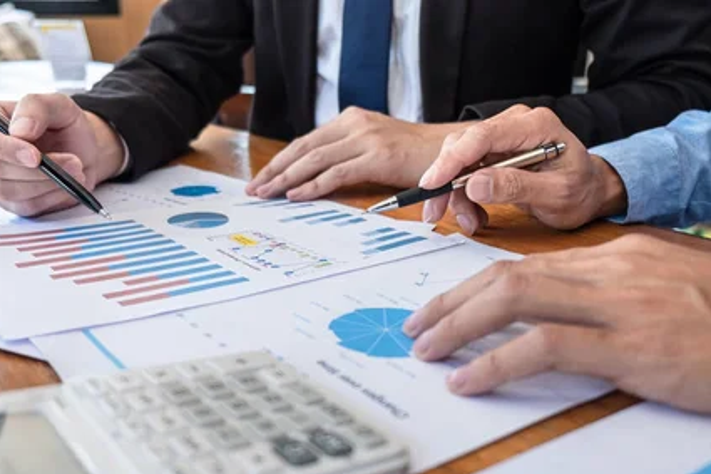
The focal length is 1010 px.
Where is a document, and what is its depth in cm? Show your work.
Pixel: (345, 352)
Edge pixels: (39, 337), (606, 387)
Apparent span = √((606 − 39)² + (387 − 337)²) = 569 px
Physical span ≈ 23.3 cm
Distance = focal length × physical span ÷ apparent span = 1010 × 23.3 ÷ 569 = 41.4 cm
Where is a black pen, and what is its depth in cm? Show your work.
Pixel: (464, 180)
Edge pixels: (370, 211), (566, 146)
Apparent span = √((566 − 370)² + (211 − 146)²) = 206 px
Physical span ≈ 11.3 cm
Distance = focal length × physical span ÷ apparent span = 1010 × 11.3 ÷ 206 = 55.4 cm
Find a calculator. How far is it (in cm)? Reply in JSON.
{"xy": [124, 473], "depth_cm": 32.3}
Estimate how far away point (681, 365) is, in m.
0.38
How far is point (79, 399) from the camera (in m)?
0.35
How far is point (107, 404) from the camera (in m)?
0.35
